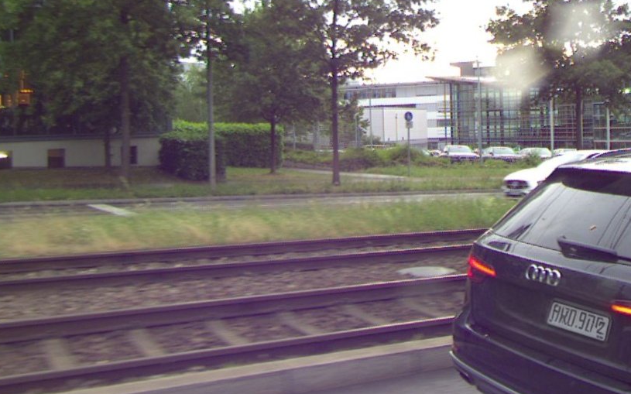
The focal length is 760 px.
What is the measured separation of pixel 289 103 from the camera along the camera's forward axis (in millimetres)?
34771

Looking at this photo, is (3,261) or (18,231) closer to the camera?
(3,261)

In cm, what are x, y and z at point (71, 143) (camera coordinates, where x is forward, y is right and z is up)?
(3366, -1049, 225)

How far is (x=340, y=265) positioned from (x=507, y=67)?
25.4 metres

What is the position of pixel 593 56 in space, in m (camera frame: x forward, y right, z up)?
(29.24, 11.03, 5.35)

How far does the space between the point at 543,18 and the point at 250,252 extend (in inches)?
967

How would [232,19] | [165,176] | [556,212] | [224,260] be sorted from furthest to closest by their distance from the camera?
[165,176] → [232,19] → [224,260] → [556,212]

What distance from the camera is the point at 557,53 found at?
29935 mm

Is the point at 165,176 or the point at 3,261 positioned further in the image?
the point at 165,176

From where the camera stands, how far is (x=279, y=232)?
11966 millimetres

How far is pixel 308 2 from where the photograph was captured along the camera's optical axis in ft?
82.4

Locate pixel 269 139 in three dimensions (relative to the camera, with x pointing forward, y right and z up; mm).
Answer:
(34730, -2023, 2528)

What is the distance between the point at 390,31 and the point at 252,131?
1535 centimetres

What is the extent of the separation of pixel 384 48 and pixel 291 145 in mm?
21354

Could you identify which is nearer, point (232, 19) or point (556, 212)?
point (556, 212)

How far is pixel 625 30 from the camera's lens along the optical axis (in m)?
30.6

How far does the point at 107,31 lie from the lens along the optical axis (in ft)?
83.6

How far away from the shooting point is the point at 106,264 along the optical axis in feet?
31.8

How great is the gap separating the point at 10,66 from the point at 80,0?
315 cm

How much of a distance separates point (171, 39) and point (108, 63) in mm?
8473

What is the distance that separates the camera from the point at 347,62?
94.6 ft

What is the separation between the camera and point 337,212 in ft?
42.2

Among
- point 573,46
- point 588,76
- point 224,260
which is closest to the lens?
point 224,260
